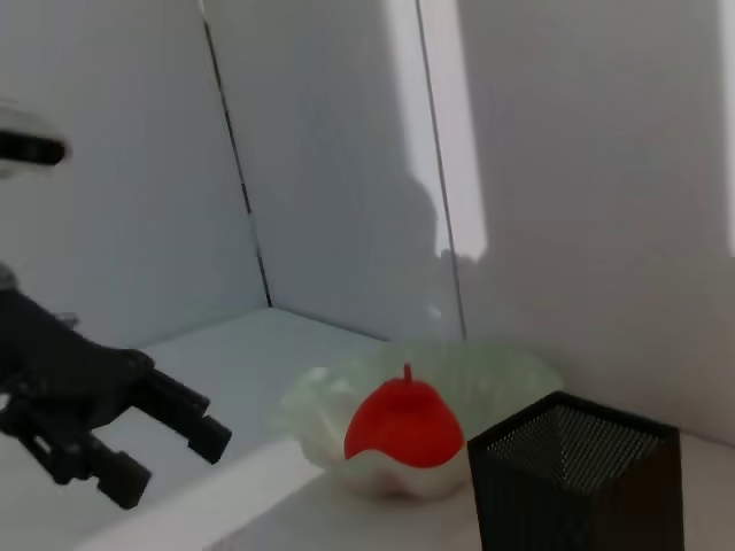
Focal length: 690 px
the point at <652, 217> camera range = 50cm.
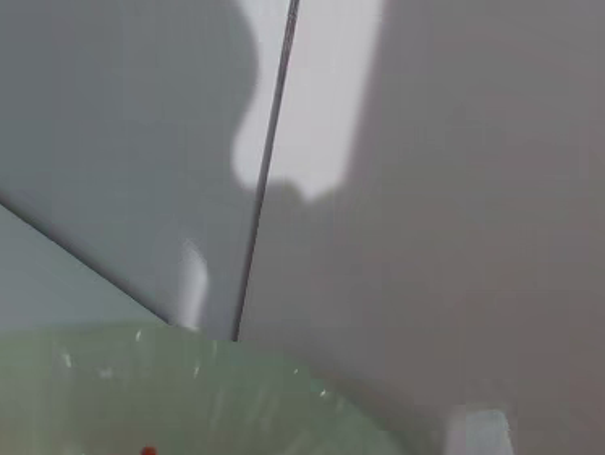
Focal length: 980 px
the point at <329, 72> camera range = 44cm.
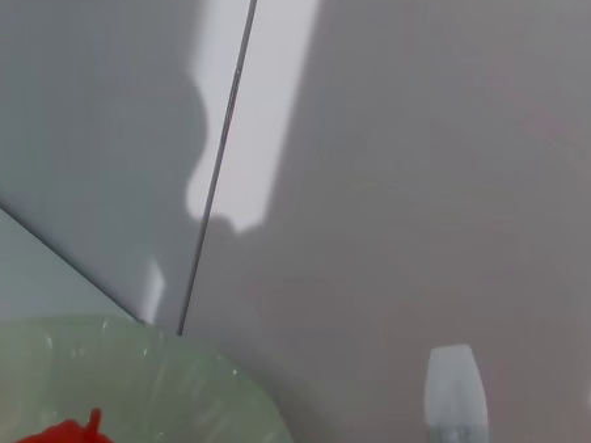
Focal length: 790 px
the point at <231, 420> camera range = 47cm.
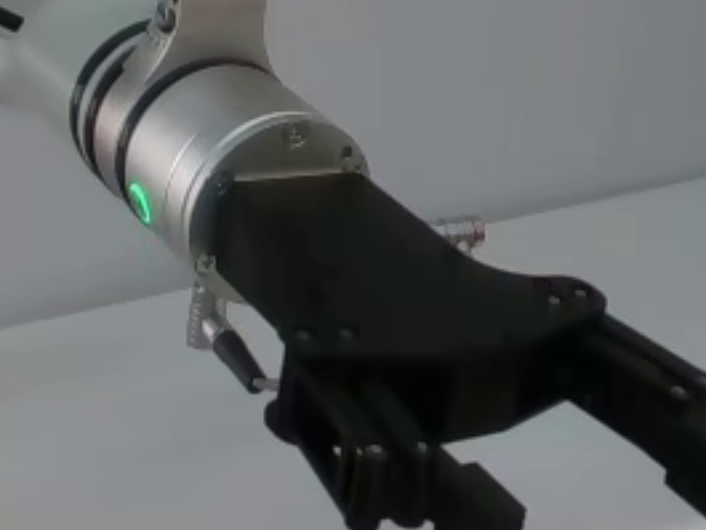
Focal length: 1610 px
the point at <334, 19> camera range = 88cm.
